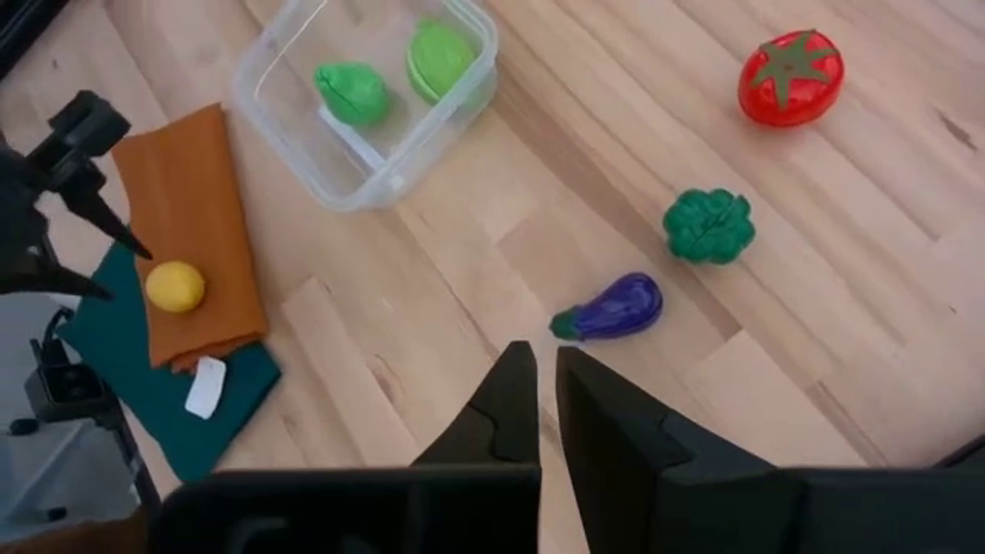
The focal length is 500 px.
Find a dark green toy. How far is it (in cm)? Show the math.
Location: (710, 228)
Edges: (709, 191), (709, 260)
Apparent span = 260 - 191 = 69 px
Physical span ≈ 4.0 cm
Distance from the camera = focal length * physical span / apparent span = 500 * 4.0 / 69 = 29.0 cm
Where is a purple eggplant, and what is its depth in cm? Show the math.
Location: (621, 313)
Edges: (569, 339), (657, 289)
Apparent span = sqrt((657 - 569)^2 + (339 - 289)^2) = 101 px
Physical span ≈ 6.3 cm
Distance from the camera = focal length * physical span / apparent span = 500 * 6.3 / 101 = 31.2 cm
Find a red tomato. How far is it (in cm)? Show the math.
Location: (791, 79)
Edges: (771, 41), (811, 120)
Apparent span = sqrt((811 - 771)^2 + (120 - 41)^2) = 89 px
Physical span ≈ 5.2 cm
Distance from the camera = focal length * physical span / apparent span = 500 * 5.2 / 89 = 29.2 cm
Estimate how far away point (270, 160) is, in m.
0.453
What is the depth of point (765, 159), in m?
0.322
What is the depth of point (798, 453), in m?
0.294
